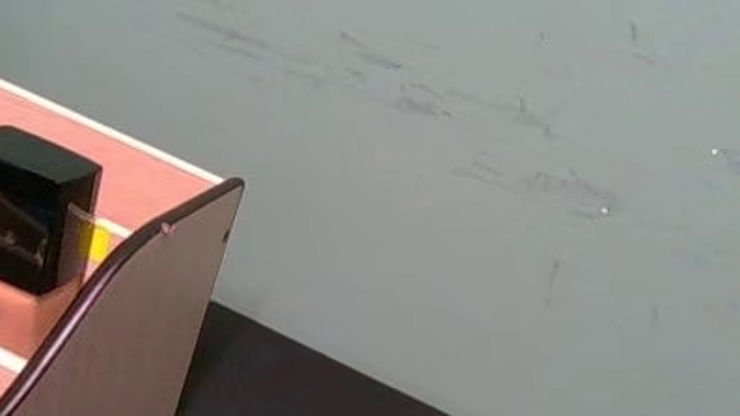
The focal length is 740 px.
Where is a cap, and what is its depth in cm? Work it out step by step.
Position in the image: (21, 191)
Opposite edges: (8, 281), (32, 134)
Size in pixels = sqrt((32 - 8)^2 + (281 - 134)^2) = 149 px
Actual size ≈ 4.7 cm
Distance = focal length * actual size / size in pixels = 740 * 4.7 / 149 = 23.3 cm
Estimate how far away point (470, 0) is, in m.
0.390
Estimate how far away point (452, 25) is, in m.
0.397
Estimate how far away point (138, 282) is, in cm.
23.1
